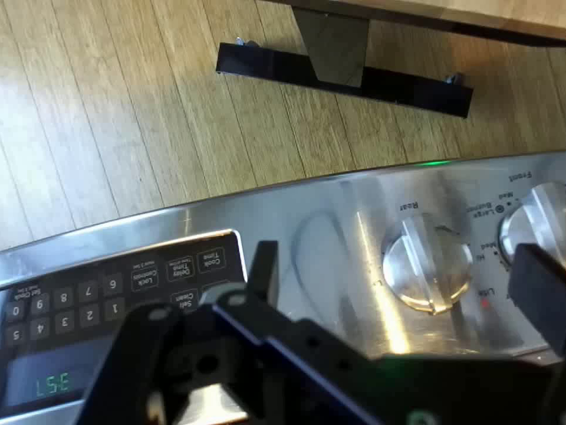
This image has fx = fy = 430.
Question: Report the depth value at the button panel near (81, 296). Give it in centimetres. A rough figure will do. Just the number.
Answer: 31

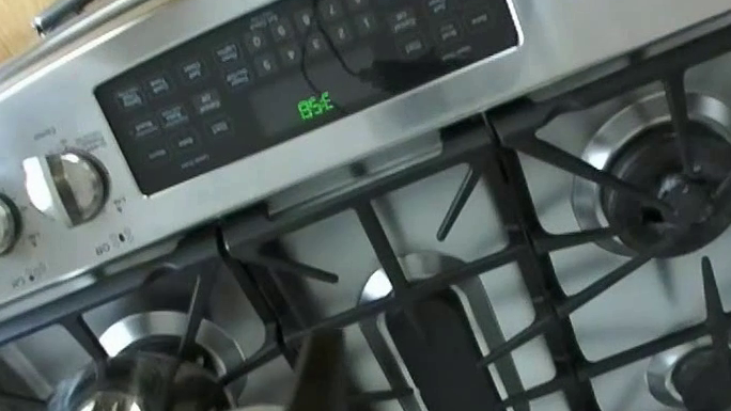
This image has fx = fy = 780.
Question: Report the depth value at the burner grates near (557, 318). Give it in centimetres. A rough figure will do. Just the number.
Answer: 68

